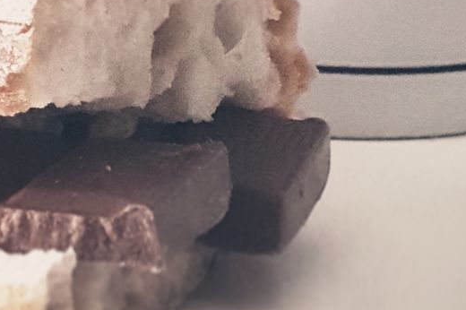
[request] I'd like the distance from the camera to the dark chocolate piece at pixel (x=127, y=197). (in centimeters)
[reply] Depth: 27.2 centimeters.
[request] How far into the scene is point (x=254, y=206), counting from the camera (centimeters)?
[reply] Approximately 28.5 centimeters.
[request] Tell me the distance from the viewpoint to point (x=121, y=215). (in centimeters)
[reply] The camera is 27.0 centimeters from point (x=121, y=215).
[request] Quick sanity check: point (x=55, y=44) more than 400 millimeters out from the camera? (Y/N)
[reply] N
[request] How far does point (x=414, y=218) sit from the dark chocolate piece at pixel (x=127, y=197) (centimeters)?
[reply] Around 5.2 centimeters, point to point.
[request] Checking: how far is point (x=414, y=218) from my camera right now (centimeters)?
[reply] It's 31.2 centimeters away.
